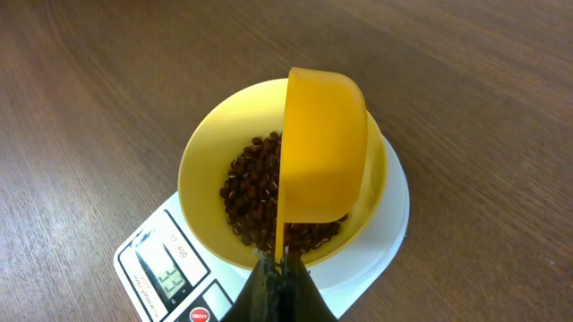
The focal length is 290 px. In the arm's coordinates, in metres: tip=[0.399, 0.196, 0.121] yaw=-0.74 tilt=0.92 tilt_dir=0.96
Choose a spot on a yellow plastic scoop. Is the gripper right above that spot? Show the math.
Yellow plastic scoop: at (323, 153)
Where the gripper would land: (314, 292)
Gap right in the picture ≈ 0.016 m
Gap up in the picture ≈ 0.042 m
Picture right, in the arm's axes = (cos(yaw), sin(yaw)) = (cos(-0.74), sin(-0.74)) = (0.738, -0.674)
Picture up, in the arm's axes = (-sin(yaw), cos(yaw)) = (0.674, 0.738)
Move = gap right · picture right + gap up · picture up = 0.016 · (0.738, -0.674) + 0.042 · (0.674, 0.738) = (0.040, 0.020) m
Goal = tip + move = (0.399, 0.196) + (0.040, 0.020) = (0.439, 0.216) m
Length of the move = √(0.040² + 0.020²) = 0.045 m
Lined up (within 0.02 m)? 0.045 ≥ 0.02, so no
